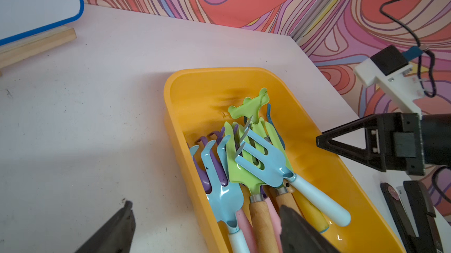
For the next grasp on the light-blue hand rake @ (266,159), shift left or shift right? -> Pretty sure it's right.
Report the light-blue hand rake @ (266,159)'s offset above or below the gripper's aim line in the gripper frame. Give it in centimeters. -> It's 8.2 cm down.
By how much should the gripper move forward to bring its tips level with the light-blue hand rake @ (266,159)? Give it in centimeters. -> Looks like 14.5 cm.
